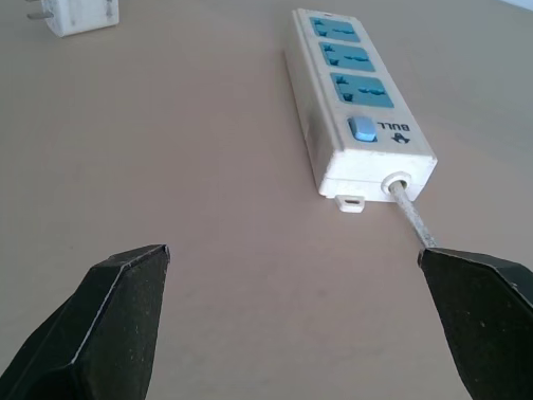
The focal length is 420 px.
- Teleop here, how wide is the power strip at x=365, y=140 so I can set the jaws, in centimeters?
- 7 cm.
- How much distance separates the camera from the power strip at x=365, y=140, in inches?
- 9 in.
